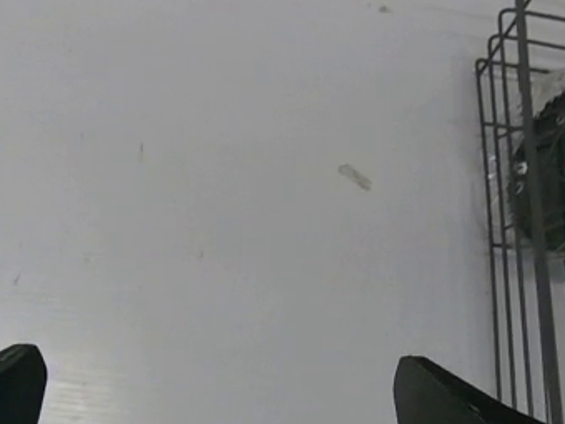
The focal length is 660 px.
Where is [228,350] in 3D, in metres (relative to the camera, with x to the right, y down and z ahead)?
(-0.040, 0.101, 0.470)

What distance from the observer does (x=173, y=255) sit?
482 millimetres

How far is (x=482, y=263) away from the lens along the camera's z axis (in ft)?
1.830

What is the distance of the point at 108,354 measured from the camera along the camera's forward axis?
1.455 ft

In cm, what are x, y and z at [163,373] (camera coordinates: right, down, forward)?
(-8.4, 11.4, 45.0)

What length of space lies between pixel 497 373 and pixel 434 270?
0.320ft

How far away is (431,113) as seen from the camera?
0.592 metres

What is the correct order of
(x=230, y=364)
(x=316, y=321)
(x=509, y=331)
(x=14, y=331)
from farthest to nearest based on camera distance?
(x=509, y=331), (x=316, y=321), (x=230, y=364), (x=14, y=331)

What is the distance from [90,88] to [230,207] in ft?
0.459

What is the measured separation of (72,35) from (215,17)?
0.118 m

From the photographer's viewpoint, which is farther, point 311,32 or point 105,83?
point 311,32

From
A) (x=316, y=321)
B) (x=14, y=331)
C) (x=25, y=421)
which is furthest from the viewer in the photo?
(x=316, y=321)

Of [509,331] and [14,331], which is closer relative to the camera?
[14,331]

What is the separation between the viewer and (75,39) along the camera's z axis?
516 mm

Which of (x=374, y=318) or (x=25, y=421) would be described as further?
(x=374, y=318)

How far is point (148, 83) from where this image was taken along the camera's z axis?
1.711 feet

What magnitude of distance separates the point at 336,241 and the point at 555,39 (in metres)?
0.320

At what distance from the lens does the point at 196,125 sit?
522 millimetres

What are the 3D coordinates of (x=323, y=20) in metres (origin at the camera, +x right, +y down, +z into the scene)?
(0.034, -0.163, 0.590)

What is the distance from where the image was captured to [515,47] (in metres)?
0.644

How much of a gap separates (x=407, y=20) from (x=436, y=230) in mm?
197

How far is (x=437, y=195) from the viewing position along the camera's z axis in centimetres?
56.6

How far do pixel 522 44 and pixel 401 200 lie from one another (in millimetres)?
145
